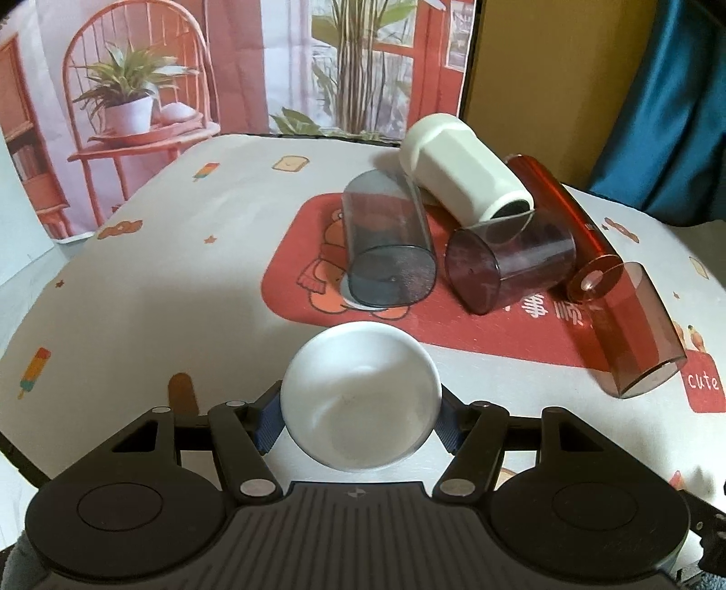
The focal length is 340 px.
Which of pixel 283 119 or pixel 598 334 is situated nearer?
pixel 598 334

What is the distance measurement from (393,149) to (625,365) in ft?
1.25

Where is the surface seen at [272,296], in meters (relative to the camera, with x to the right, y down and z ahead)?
(-0.065, -0.008, 0.247)

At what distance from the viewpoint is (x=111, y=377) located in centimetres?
19.1

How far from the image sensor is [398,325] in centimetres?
23.5

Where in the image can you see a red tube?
(564,217)

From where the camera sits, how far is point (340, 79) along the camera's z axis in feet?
1.71

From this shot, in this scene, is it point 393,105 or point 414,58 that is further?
point 393,105

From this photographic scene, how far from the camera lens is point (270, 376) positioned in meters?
0.20

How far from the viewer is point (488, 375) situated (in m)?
0.21

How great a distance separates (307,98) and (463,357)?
56.8cm

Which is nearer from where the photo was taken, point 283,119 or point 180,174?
point 180,174

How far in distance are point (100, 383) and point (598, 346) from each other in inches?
15.14

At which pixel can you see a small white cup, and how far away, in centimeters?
[360, 396], 13.5 centimeters

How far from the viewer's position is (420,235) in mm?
215

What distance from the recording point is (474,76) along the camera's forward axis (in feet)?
1.61

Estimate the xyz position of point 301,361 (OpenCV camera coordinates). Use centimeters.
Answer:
(-2.3, 2.1, 13.3)

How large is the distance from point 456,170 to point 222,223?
0.733 feet

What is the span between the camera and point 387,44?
0.47 meters
